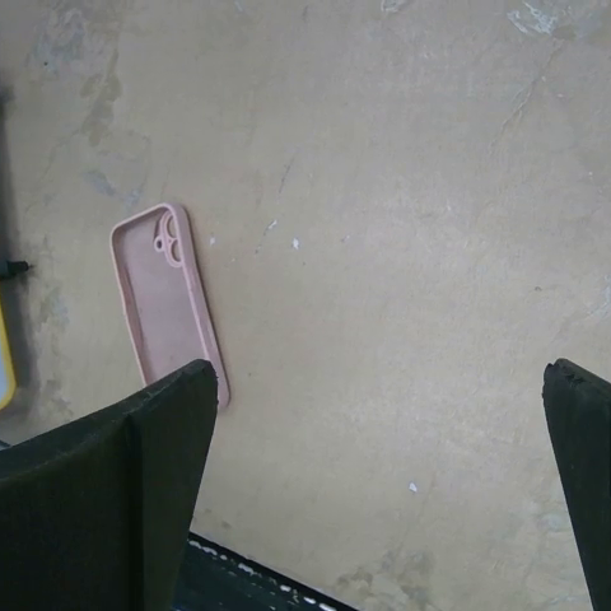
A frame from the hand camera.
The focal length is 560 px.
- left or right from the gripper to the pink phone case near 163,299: left
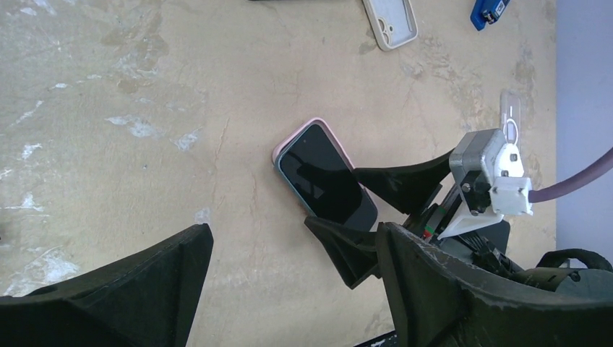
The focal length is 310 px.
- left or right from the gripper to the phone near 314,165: right
